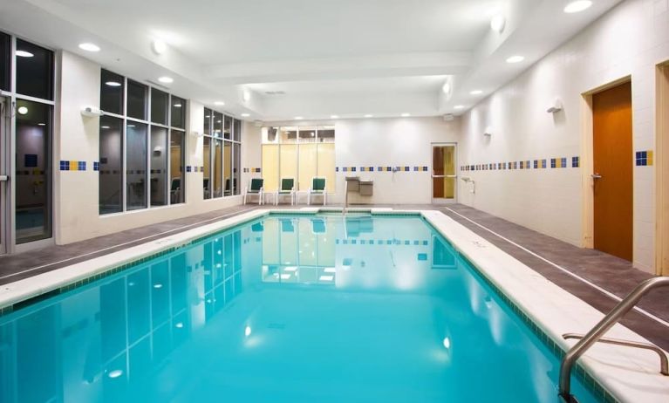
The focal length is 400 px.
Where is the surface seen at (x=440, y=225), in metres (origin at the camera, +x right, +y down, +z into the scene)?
(1.73, 0.39, 6.53)

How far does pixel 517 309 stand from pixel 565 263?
4.71 feet

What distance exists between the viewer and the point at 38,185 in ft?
16.4

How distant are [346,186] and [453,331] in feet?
26.2

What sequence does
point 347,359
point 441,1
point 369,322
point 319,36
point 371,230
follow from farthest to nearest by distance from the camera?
point 371,230 → point 319,36 → point 441,1 → point 369,322 → point 347,359

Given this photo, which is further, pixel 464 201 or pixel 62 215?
pixel 464 201

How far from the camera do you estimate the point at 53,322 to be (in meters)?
2.74

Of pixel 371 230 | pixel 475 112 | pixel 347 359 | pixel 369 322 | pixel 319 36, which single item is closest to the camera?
pixel 347 359

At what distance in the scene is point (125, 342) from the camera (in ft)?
7.99

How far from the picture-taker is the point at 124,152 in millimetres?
6246

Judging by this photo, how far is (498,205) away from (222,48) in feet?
18.6

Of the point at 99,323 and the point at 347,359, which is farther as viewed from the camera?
the point at 99,323

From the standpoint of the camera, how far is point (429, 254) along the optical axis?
194 inches

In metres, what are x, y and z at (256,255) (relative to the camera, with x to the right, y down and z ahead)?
(-0.96, 0.67, 4.96)

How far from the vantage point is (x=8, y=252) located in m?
4.52

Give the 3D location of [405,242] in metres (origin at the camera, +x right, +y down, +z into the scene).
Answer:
(1.03, 0.59, 5.80)

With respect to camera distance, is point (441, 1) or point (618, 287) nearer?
point (618, 287)

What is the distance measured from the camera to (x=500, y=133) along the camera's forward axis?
7414mm

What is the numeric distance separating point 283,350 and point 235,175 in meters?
9.23

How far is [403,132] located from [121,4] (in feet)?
26.0

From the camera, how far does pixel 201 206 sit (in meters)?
8.83

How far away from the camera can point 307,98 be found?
34.3ft

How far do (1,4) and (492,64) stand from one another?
5.85 meters
